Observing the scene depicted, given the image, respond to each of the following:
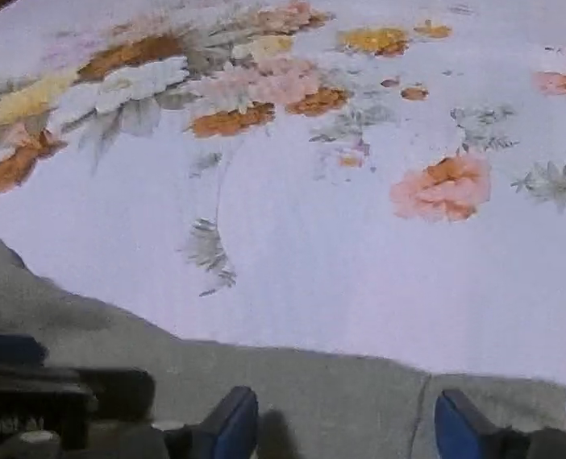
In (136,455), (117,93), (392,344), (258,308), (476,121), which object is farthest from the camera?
(117,93)

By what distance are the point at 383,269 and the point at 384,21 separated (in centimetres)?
40.1

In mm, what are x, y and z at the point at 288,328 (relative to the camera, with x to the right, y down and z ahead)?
(2, 45, 269)

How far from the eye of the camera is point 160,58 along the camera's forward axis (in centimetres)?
60.6

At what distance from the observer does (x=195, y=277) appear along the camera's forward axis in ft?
1.009

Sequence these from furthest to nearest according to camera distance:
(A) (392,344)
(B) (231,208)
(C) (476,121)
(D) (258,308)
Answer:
(C) (476,121) → (B) (231,208) → (D) (258,308) → (A) (392,344)

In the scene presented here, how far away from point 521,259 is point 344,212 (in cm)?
10.1

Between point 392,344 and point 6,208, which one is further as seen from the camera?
point 6,208

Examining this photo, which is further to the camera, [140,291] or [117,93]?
[117,93]

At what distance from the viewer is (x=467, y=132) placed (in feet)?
1.260

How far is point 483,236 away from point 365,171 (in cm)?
9.2

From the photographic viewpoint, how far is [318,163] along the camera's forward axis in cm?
37.8

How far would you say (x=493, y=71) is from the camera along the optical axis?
460 mm

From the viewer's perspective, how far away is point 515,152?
0.355 meters

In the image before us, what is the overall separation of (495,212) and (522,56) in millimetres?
239

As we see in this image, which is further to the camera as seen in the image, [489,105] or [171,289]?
[489,105]

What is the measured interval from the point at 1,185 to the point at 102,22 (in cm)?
45.9

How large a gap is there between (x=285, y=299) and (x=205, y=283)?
0.145 ft

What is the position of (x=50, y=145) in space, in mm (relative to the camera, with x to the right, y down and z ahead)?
(-196, -71, 475)

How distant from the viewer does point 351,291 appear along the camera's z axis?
0.927 feet

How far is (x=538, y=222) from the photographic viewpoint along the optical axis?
0.983 feet

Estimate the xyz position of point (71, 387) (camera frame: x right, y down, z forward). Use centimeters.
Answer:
(-6.1, 4.4, 15.8)

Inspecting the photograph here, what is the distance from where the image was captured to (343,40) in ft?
1.854
